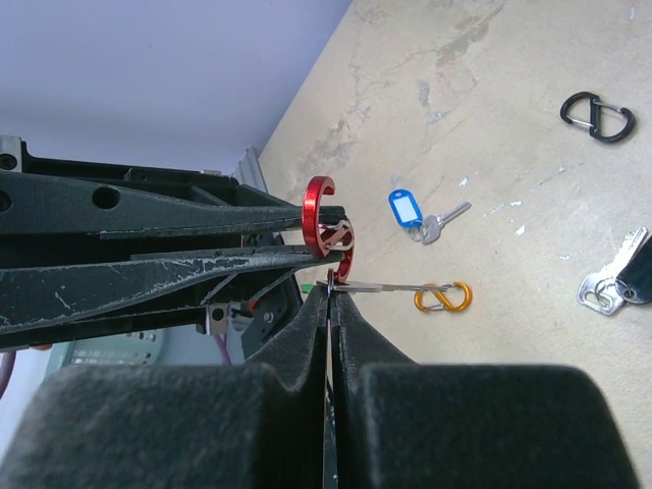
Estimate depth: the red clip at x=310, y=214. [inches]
4.3 in
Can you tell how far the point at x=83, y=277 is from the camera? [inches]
5.3 in
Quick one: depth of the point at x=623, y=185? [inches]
9.3 in
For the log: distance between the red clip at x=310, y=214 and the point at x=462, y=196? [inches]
9.9 in
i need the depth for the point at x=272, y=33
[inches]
24.5 in
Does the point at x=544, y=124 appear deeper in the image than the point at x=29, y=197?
yes
